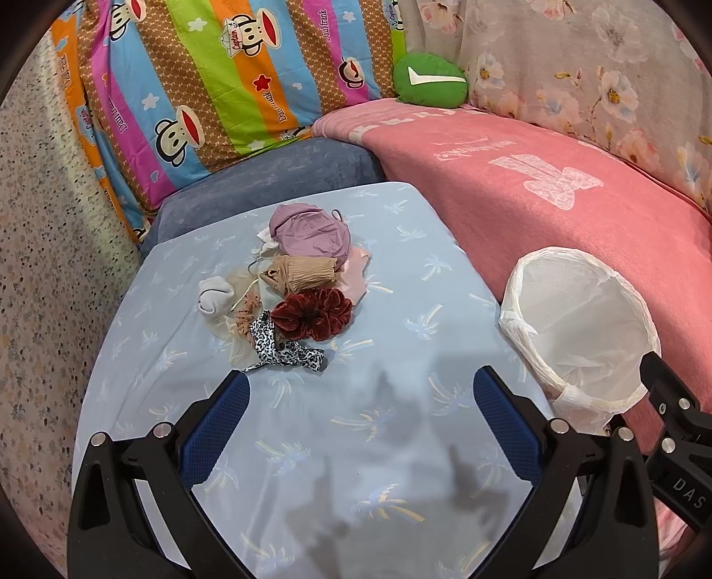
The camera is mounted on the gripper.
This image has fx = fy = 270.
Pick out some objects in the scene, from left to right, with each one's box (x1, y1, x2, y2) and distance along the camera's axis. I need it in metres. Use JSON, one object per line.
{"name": "leopard print fabric scrunchie", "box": [241, 310, 326, 372], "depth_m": 0.273}
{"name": "tan ribbed cloth", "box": [260, 256, 336, 296], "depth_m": 0.277}
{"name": "pink cloth", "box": [269, 203, 351, 270], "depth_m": 0.335}
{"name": "dark red velvet scrunchie", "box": [271, 288, 352, 341], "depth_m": 0.298}
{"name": "pink cloth", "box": [332, 247, 371, 306], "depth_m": 0.321}
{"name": "green cushion", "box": [393, 54, 468, 108], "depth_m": 0.947}

